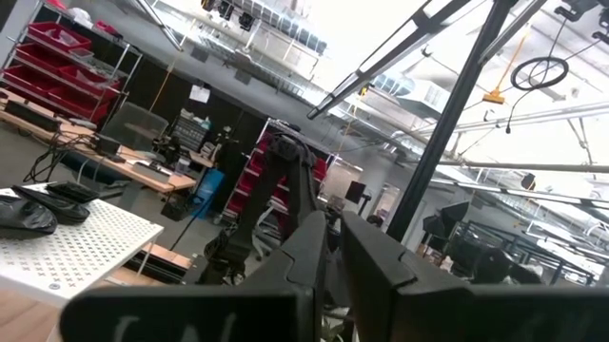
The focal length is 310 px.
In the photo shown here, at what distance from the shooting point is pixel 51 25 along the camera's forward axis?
3.55m

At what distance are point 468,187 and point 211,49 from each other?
4.27 meters

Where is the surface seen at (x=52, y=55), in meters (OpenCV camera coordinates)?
(-2.905, -1.356, 3.480)

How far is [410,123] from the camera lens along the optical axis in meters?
4.28

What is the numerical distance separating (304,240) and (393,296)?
28 millimetres

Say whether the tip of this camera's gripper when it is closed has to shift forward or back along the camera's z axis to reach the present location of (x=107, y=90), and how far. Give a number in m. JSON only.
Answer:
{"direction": "forward", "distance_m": 3.487}

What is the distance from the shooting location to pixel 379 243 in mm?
79

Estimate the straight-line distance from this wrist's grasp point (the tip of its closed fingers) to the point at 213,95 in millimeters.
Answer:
4459

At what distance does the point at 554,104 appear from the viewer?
289.5cm

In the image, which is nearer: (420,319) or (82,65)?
(420,319)

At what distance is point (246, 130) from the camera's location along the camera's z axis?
428.4cm

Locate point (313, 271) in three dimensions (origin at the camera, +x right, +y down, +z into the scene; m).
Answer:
(0.001, 0.021, 0.066)

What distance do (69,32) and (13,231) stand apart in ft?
14.60

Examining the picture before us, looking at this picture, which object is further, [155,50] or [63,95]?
[155,50]

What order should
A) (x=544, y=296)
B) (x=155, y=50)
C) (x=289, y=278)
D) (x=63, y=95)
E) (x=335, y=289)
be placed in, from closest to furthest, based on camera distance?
(x=544, y=296), (x=289, y=278), (x=335, y=289), (x=63, y=95), (x=155, y=50)

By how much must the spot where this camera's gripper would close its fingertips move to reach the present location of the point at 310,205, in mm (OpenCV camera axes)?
(-3, 45, 514)

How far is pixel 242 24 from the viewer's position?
3828mm

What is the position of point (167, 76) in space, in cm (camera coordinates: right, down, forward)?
(-185.9, -130.6, 409.2)

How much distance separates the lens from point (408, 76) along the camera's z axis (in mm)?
3506

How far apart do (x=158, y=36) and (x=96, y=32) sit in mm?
799

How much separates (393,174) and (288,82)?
7.052 ft

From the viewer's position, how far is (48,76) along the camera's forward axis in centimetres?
344.0

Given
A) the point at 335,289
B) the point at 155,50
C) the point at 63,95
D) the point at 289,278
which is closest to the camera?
the point at 289,278

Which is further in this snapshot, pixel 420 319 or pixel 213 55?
pixel 213 55

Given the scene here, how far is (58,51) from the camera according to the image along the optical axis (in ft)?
11.33

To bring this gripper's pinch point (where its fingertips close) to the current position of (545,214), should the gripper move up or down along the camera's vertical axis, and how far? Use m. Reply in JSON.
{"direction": "down", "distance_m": 0.546}

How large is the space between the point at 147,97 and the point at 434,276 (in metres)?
4.57
